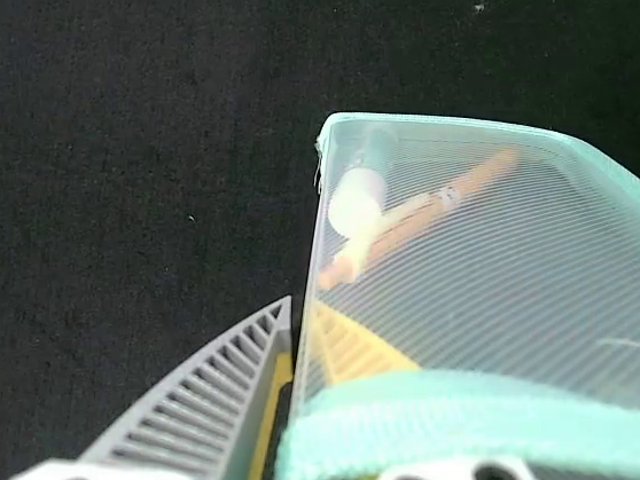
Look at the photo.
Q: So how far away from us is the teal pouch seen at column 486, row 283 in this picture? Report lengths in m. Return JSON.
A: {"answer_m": 0.169}
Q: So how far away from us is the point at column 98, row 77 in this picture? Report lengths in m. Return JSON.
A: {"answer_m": 0.271}
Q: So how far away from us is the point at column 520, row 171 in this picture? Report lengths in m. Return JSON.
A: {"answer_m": 0.199}
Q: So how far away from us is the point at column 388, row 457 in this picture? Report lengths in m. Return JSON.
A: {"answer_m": 0.072}
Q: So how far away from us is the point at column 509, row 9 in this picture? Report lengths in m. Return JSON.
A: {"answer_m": 0.244}
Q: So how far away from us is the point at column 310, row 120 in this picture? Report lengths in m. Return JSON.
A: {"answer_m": 0.255}
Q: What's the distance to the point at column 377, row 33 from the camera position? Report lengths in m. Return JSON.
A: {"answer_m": 0.252}
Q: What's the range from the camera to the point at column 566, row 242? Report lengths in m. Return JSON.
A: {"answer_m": 0.178}
